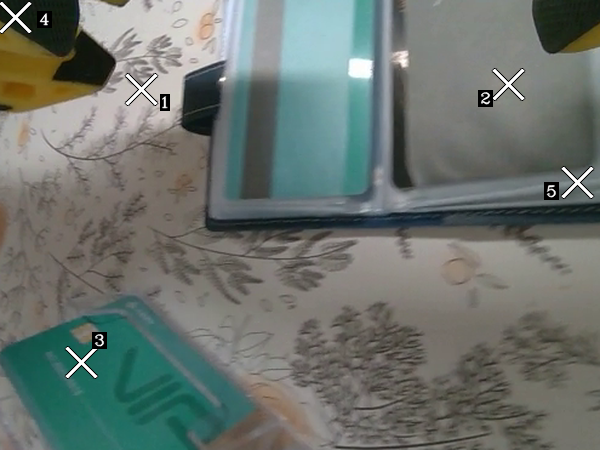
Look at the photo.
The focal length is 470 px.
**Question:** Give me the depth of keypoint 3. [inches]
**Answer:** 6.8 in

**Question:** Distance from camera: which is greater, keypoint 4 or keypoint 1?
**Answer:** keypoint 1

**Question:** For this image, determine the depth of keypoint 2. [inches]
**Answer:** 4.8 in

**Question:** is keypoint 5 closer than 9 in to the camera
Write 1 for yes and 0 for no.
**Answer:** 1

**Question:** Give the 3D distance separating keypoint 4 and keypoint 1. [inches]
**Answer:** 6.9 in

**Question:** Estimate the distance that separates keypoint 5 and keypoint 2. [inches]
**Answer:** 1.3 in

